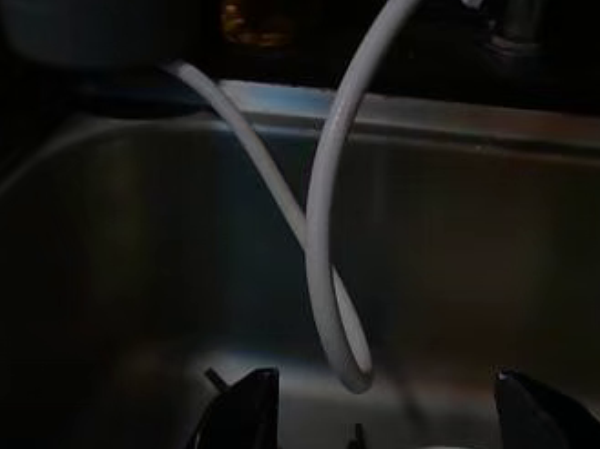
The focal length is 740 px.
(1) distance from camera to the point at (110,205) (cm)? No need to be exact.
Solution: 44 cm
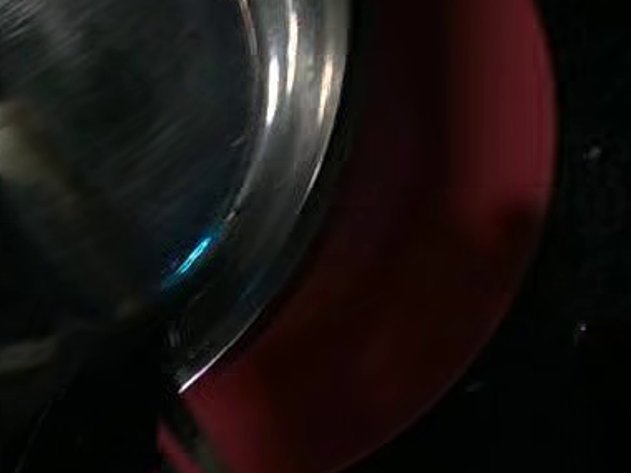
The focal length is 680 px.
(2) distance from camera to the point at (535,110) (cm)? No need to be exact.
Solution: 17 cm
